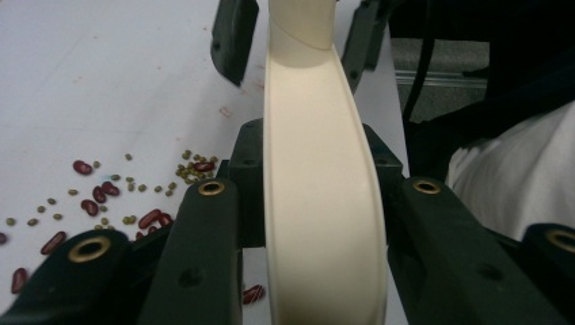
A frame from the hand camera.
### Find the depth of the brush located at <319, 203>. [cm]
Maybe 7.3 centimeters.

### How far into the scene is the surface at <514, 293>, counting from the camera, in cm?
I'd say 4.9 centimeters.

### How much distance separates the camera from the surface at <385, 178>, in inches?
The depth is 3.4 inches.

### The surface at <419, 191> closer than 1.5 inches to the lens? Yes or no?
No.

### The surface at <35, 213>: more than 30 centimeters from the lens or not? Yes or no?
No.

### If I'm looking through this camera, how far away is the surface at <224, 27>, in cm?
Depth: 12.2 centimeters.

